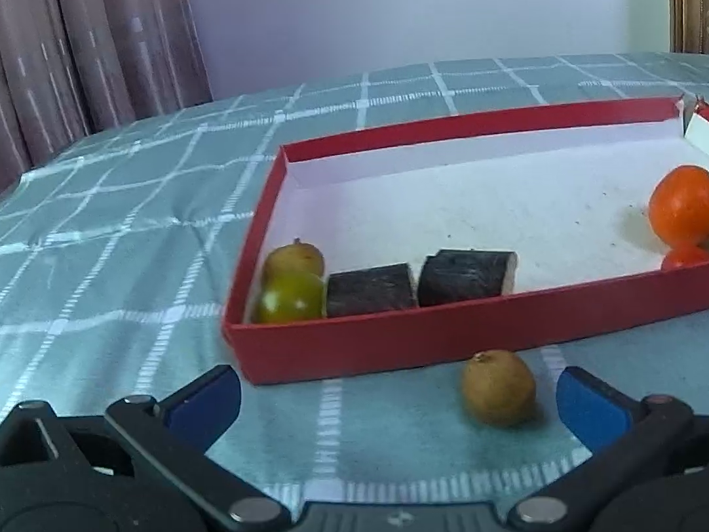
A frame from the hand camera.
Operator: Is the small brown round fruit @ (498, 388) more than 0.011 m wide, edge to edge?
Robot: Yes.
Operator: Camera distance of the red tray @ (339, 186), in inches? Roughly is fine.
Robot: 13 in.
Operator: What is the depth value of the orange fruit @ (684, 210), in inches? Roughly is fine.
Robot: 8 in.
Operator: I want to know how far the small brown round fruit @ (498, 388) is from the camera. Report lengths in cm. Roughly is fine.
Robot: 15 cm.
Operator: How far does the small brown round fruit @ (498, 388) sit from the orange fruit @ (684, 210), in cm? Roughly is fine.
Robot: 14 cm.
